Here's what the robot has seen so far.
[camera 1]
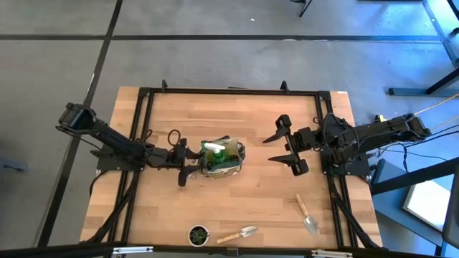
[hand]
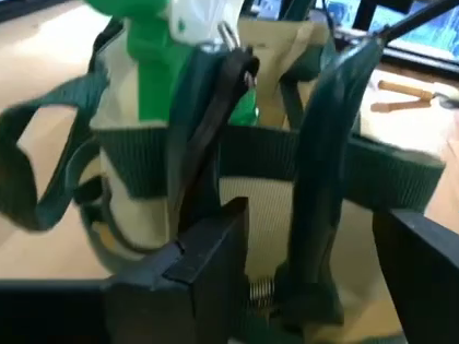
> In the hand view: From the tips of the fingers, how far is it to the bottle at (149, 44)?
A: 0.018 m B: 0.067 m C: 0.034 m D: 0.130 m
B
